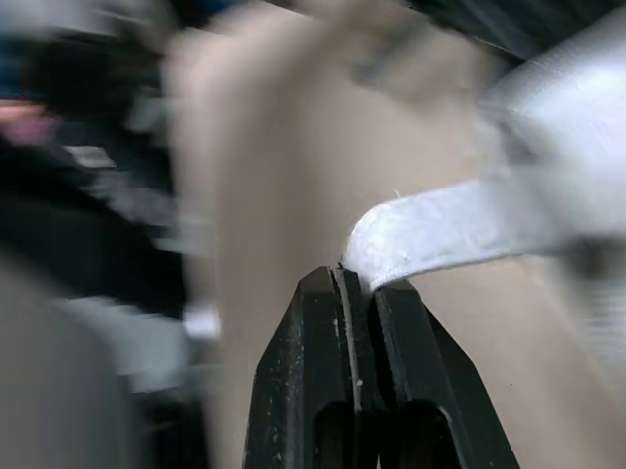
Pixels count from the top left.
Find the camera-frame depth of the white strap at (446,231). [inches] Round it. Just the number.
3
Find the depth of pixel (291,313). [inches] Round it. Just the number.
3
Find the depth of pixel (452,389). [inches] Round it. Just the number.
2
